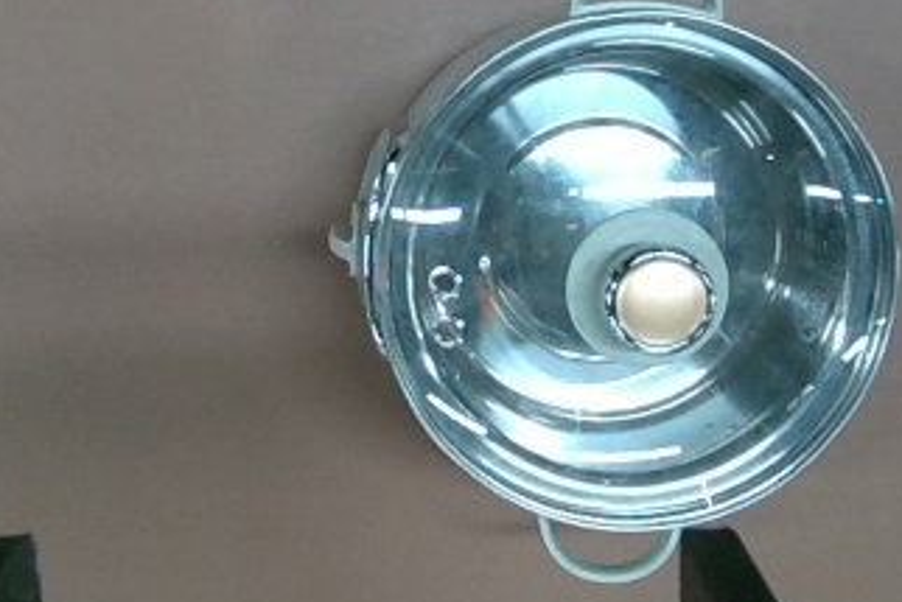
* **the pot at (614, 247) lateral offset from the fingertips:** 0.090 meters to the right
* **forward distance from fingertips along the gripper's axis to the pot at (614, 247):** 0.292 meters
